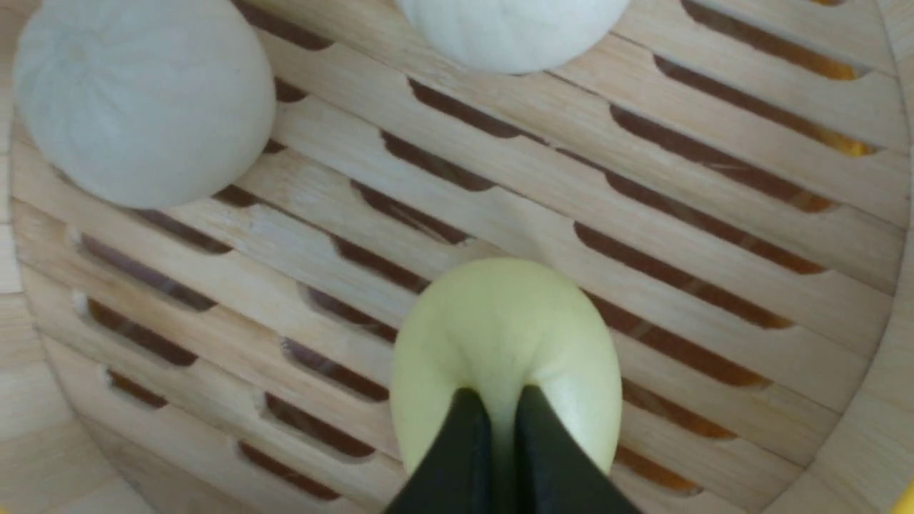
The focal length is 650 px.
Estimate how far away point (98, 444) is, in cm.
16.7
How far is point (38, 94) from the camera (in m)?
0.128
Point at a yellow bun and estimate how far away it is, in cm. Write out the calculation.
Pixel: (503, 333)
Edge pixels: (393, 366), (617, 364)
Apparent span = sqrt((617 - 393)^2 + (366 - 364)^2) = 224 px
Real span: about 4.5 cm
Depth = focal length * real span / apparent span = 650 * 4.5 / 224 = 13.1 cm
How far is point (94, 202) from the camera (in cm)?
16.5
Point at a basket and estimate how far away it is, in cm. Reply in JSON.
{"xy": [683, 168], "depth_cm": 14.6}
